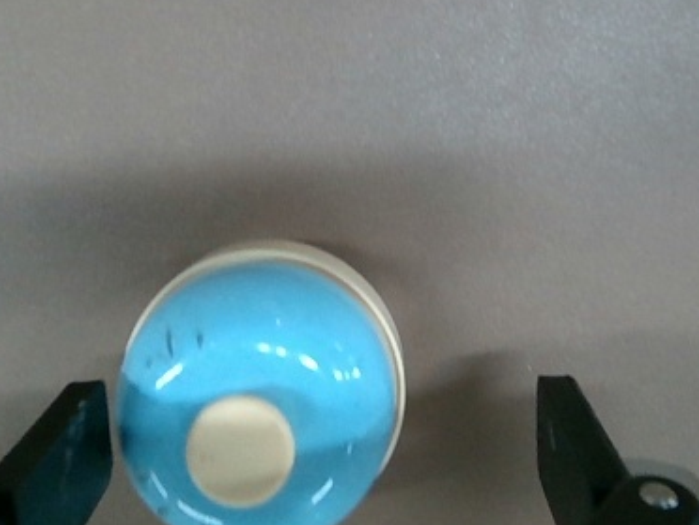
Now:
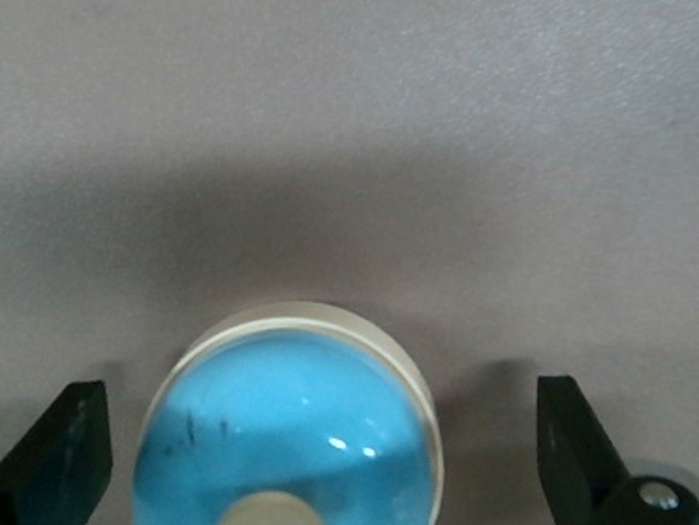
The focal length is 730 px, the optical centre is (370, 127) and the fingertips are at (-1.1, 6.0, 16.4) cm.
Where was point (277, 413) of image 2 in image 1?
[250, 330]
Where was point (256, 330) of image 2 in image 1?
[234, 260]
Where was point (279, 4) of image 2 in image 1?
out of view
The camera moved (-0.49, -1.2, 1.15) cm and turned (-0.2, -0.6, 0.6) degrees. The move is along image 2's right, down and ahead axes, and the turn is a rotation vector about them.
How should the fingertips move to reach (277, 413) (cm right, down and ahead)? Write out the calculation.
Match in image 1: (250, 330)
Lens distortion: small
With the camera's turn undone = (250, 330) rotated by (0.2, 0.6, -0.6) degrees = (260, 328)
Disparity in y = 328 - 413 = -85 px
Pixels from centre = 328 - 127 = 201 px
Depth = (focal length · move down - pixels from centre · move ahead) / disparity = (730 · (-1.2) - 201 · 1.15) / (-85) = (-876 - 231.15) / (-85) = -1107.15 / (-85) = 13.0 cm
Right of the camera = (x - centre x) · depth / focal length = (277 - 370) · 13.0 / 730 = -1.7 cm
Down from the camera = (y - centre y) · depth / focal length = (413 - 127) · 13.0 / 730 = 5.1 cm
Offset = (right, down, depth) - fingertips = (-1.7, 5.1, 13.0) - (-1.1, 6.0, 16.4) = (-0.6, -0.9, -3.4) cm
Between the fingers? maybe
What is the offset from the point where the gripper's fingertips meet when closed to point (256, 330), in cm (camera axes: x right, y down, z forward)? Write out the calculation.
Match in image 1: (234, 260)
Lens distortion: small
With the camera's turn undone = (234, 260) rotated by (0.2, 0.6, -0.6) degrees = (243, 258)
Disparity in y = 258 - 330 = -72 px
Pixels from centre = 258 - 127 = 131 px
Depth = (focal length · move down - pixels from centre · move ahead) / disparity = (730 · (-1.2) - 131 · 1.15) / (-72) = (-876 - 150.65) / (-72) = -1026.65 / (-72) = 14.3 cm
Right of the camera = (x - centre x) · depth / focal length = (256 - 370) · 14.3 / 730 = -2.2 cm
Down from the camera = (y - centre y) · depth / focal length = (330 - 127) · 14.3 / 730 = 4.0 cm
Offset = (right, down, depth) - fingertips = (-2.2, 4.0, 14.3) - (-1.1, 6.0, 16.4) = (-1.1, -2.0, -2.1) cm
Between the fingers? no
